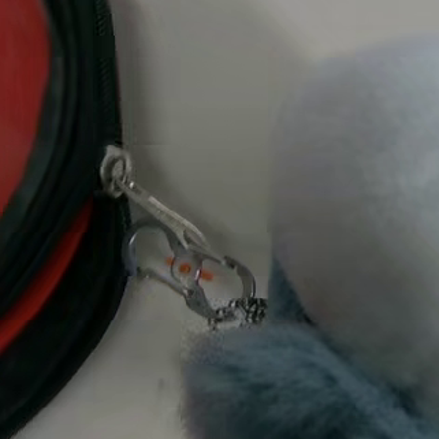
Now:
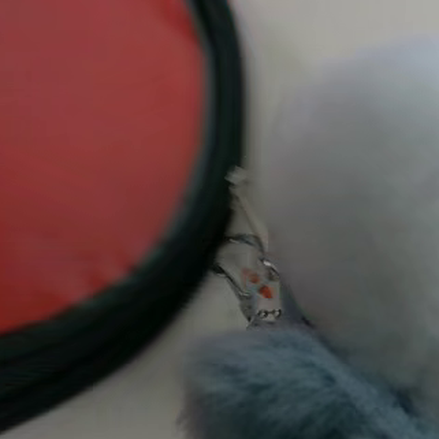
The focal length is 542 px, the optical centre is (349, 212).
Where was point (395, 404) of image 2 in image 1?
on the gripper
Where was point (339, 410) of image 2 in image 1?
on the gripper
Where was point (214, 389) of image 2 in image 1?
on the gripper
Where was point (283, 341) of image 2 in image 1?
on the gripper
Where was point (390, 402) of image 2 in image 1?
on the gripper
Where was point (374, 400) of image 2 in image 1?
on the gripper
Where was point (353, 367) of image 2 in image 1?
on the gripper
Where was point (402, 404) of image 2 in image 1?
on the gripper
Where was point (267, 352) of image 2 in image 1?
on the gripper
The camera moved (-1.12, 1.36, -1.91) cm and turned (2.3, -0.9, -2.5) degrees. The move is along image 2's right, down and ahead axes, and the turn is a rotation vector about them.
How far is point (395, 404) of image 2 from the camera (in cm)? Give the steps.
In image 1: it moves with the camera, so can't triangulate
Depth by eye ≈ 6.0 cm
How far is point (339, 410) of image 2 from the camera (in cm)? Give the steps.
In image 1: it moves with the camera, so can't triangulate
Depth by eye ≈ 5.8 cm
